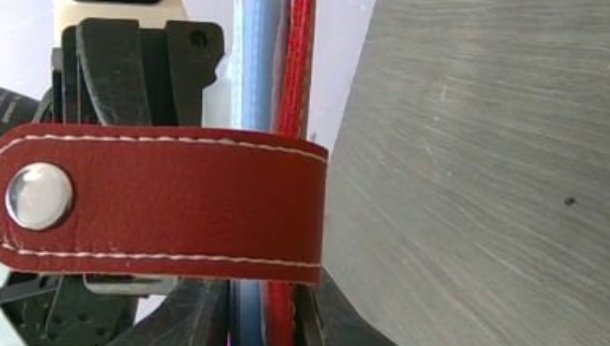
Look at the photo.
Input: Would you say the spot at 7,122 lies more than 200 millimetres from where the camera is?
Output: yes
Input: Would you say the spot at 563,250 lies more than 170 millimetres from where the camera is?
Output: yes
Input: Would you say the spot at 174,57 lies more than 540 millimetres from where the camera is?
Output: no
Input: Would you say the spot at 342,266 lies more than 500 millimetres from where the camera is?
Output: yes
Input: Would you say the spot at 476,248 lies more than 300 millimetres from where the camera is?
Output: yes
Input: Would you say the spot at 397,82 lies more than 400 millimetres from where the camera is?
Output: yes
